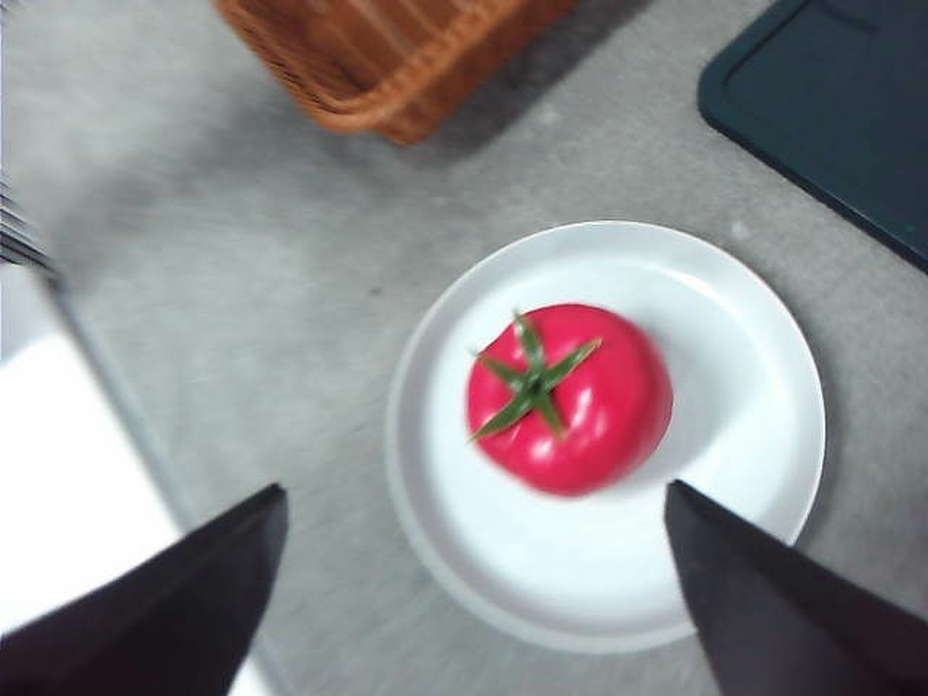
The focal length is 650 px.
Q: The plate located at (754, 434) sideways from the fingers: how far in centimetres? No need to be exact.
A: 12 centimetres right
Q: How far forward until the jaws are level with the tomato located at (569, 396) in centimetres? No need to be exact.
A: ~12 centimetres
Q: How far does the hand need to go straight ahead to be even with the plate located at (754, 434) in centimetres? No need to be exact.
A: ~14 centimetres
Q: Relative to the hand, does the tomato located at (569, 396) fall on the left or right?
A: right
